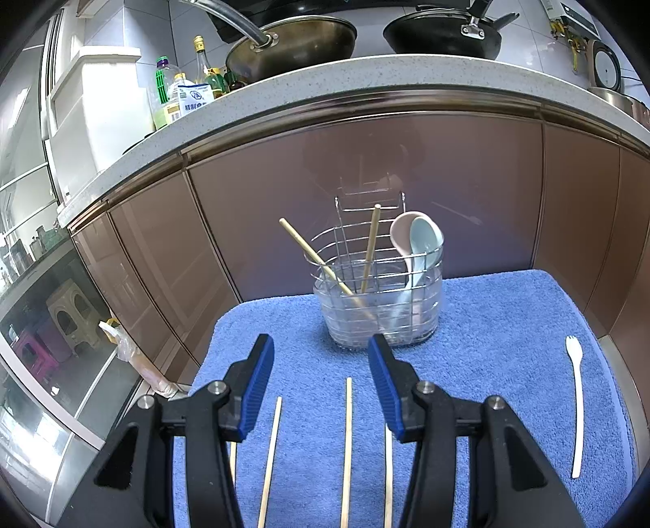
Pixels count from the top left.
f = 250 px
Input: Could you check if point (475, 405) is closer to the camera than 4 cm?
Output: no
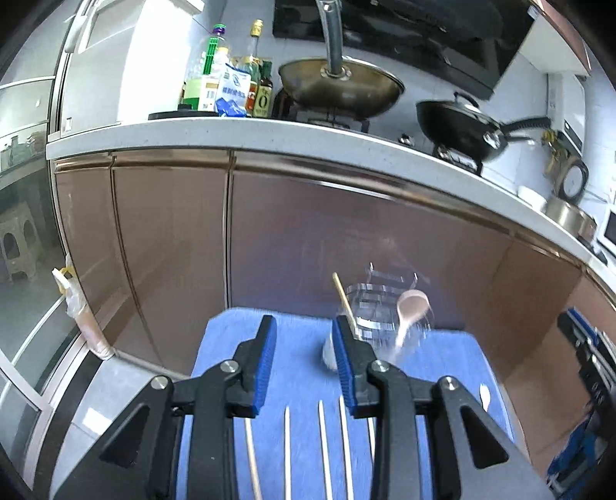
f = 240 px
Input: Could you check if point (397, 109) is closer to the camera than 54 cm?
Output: no
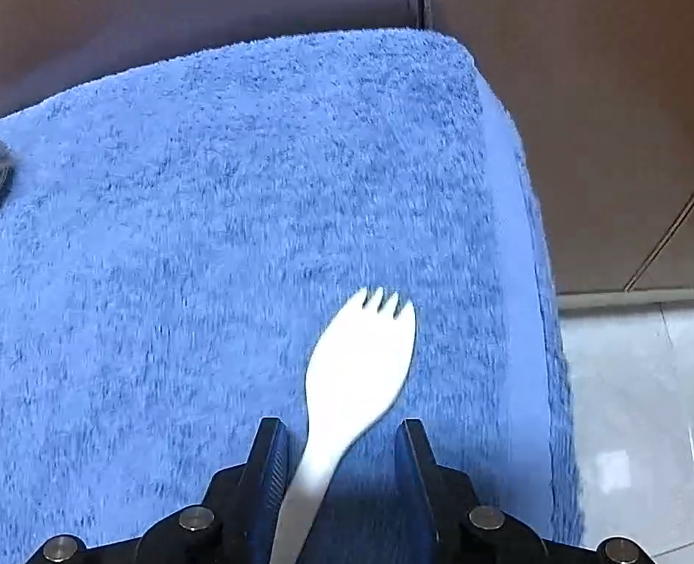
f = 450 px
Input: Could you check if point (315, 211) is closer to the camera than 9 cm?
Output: no
